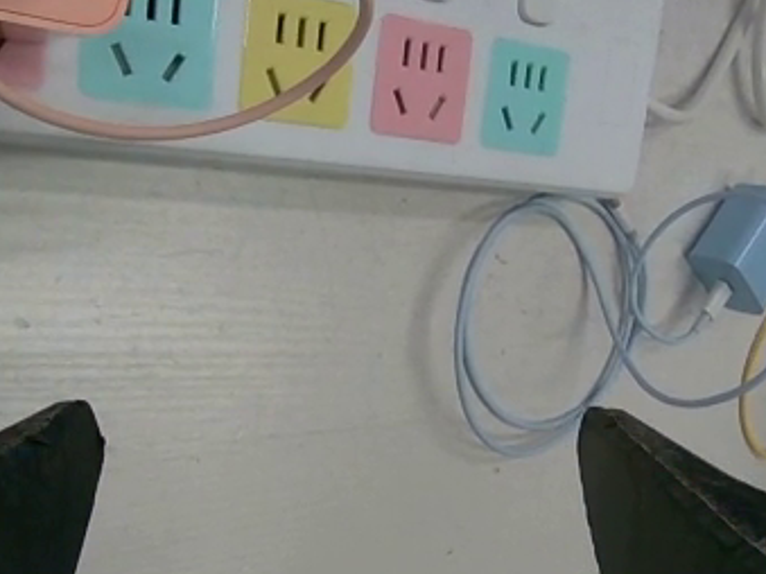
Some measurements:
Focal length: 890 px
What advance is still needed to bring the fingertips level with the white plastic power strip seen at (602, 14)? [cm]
18.7 cm

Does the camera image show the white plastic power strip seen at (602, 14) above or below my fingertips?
above

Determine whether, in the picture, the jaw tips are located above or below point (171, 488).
above

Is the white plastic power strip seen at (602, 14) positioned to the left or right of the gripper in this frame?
right

